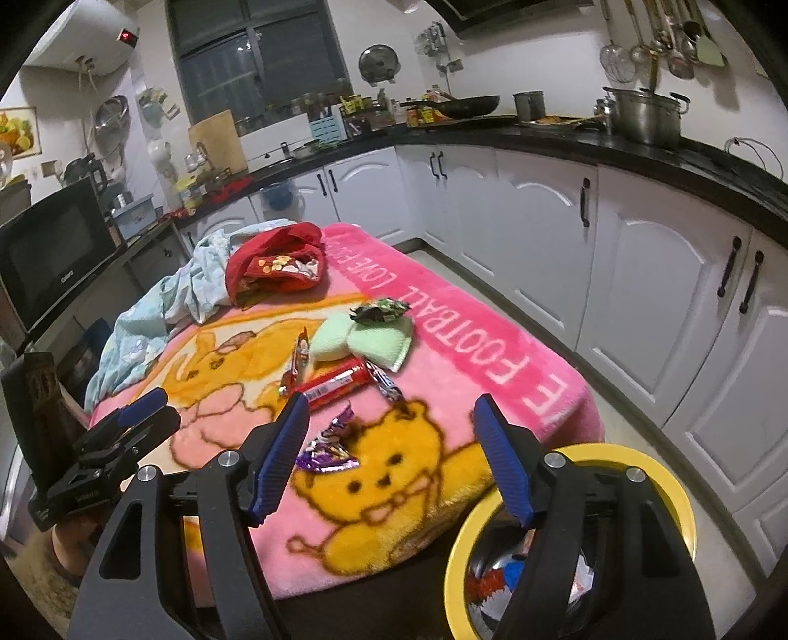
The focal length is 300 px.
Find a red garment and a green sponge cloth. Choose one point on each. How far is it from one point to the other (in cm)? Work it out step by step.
Red garment: at (285, 258), depth: about 51.6 cm
Green sponge cloth: at (384, 345), depth: about 35.2 cm
Gap across the image: about 23.2 cm
Depth gap = 51.6 - 35.2 = 16.4 cm
Distance = sqrt(gap across the image^2 + depth gap^2) = sqrt(23.2^2 + 16.4^2) = 28.4 cm
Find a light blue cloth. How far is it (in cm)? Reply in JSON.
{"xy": [187, 296], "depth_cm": 54.6}
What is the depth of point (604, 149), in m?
0.442
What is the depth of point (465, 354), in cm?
34.8
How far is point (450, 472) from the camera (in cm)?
24.0
